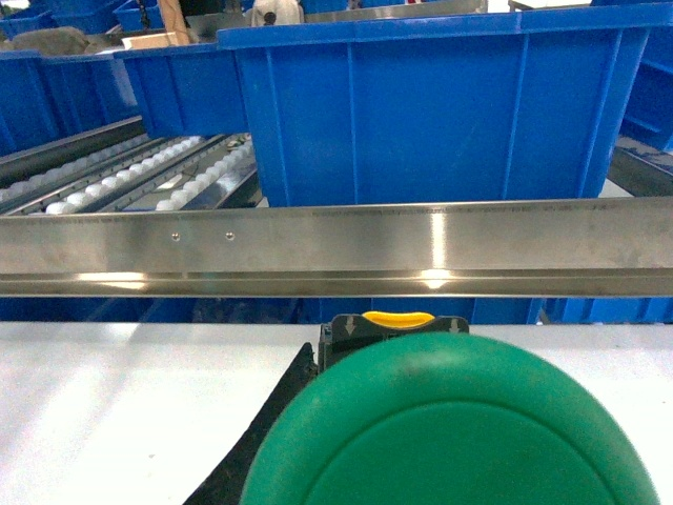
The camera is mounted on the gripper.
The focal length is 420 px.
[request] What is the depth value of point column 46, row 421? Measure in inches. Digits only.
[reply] 17.3
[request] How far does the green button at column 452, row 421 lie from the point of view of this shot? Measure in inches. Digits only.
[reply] 2.8
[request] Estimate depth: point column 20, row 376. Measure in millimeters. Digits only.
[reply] 495
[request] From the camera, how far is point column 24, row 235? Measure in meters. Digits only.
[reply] 0.439
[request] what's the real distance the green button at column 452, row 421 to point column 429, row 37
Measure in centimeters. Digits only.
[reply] 32.2
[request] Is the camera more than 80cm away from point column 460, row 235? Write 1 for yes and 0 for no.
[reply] 0
